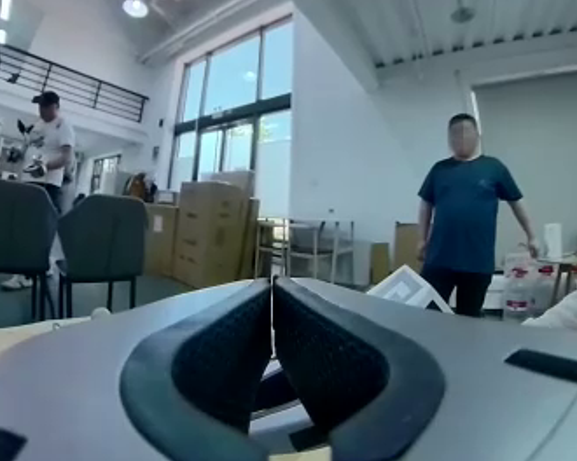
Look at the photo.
What's nearer the camera in this picture, the point at (410, 91) or the point at (369, 35)? -> The point at (369, 35).
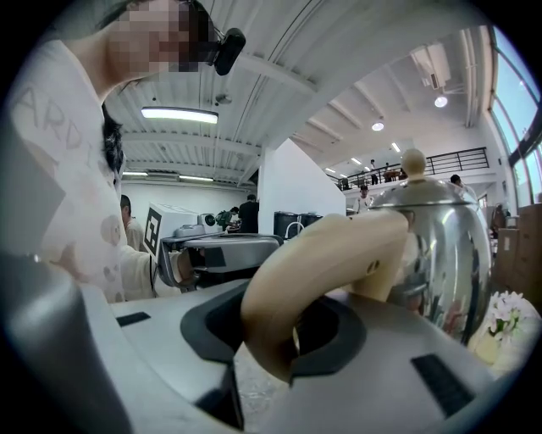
What's nearer the camera in this picture, the point at (299, 191) or the point at (320, 186)? -> The point at (299, 191).
